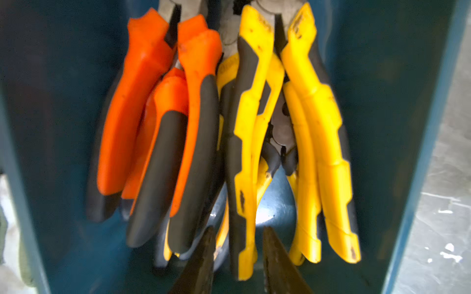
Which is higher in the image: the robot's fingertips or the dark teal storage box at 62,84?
The dark teal storage box at 62,84 is higher in the image.
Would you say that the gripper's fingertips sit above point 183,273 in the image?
Yes.
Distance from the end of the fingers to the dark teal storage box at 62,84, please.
Around 11.0 cm, I'd say.
